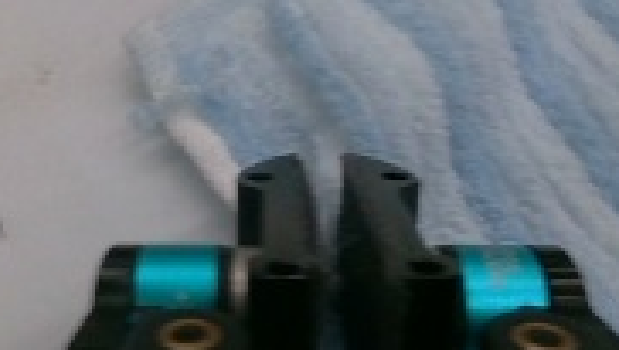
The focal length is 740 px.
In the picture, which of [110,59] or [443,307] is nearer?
[443,307]

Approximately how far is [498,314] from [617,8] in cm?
9.1

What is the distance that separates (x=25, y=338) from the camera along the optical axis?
11.1 cm

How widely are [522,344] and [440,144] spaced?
0.063 m

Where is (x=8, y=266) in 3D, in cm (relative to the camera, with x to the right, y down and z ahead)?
(-5.0, 1.5, 11.8)

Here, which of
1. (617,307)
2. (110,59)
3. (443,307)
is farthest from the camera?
(110,59)

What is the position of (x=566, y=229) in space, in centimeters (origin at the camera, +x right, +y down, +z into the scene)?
(4.0, 0.9, 11.9)

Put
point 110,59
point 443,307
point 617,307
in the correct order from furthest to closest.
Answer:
point 110,59, point 617,307, point 443,307

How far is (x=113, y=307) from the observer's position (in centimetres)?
7.8

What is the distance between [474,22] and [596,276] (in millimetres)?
54

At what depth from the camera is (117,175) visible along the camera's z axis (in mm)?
127

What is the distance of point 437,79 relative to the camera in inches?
5.36

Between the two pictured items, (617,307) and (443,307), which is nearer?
(443,307)

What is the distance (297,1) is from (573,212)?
0.215 feet

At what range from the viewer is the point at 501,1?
146 mm

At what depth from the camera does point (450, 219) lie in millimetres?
111

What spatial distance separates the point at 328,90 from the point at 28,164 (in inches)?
2.19

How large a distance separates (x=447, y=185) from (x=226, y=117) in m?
0.040

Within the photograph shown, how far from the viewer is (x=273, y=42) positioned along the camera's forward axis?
0.142 meters

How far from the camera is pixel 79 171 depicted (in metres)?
0.128

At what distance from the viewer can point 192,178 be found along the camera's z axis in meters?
0.126

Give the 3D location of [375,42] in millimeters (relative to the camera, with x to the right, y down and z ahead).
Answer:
(12, -25, 141)
